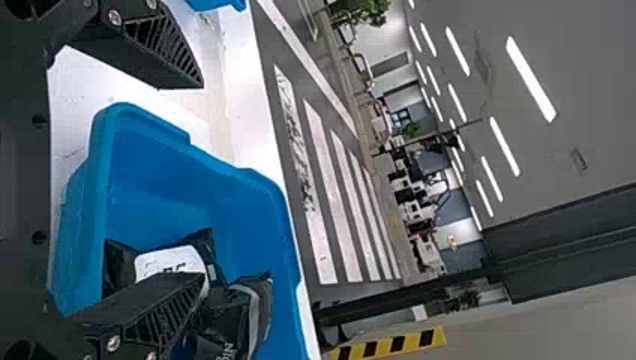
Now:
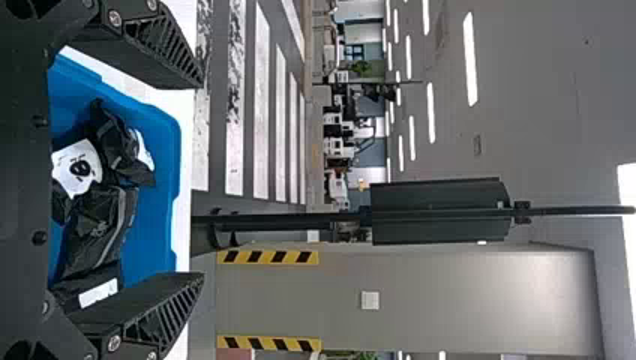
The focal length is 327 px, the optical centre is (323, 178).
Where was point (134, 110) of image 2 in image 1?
[230, 176]
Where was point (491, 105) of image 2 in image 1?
[574, 114]
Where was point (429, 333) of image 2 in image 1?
out of view
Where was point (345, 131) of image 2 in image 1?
[417, 192]
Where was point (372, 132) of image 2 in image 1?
[445, 186]
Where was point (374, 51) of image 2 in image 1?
[419, 111]
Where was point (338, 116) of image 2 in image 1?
[405, 179]
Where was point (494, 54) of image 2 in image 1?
[555, 63]
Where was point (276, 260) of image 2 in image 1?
[395, 349]
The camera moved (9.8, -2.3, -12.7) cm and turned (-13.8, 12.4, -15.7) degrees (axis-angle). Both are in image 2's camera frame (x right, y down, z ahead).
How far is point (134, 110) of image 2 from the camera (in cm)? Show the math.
Same point in image 1: (230, 176)
Lens distortion: small
Corrected for the turn = (230, 176) rotated by (13.8, -12.4, 15.7) degrees = (158, 53)
Disparity in y = 53 − 110 = -57 px
Pixels from centre = 53 − 178 = -125 px
Depth = (focal length × move down − pixels from centre × move ahead) ÷ disparity = (327 × (-2.3) − (-125) × (-12.7)) ÷ (-57) = (-752.1 − 1587.5) ÷ (-57) = -2339.6 ÷ (-57) = 41.0 cm
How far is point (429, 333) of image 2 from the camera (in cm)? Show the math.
Same point in image 1: out of view, so can't triangulate
Depth ≈ 228.0 cm
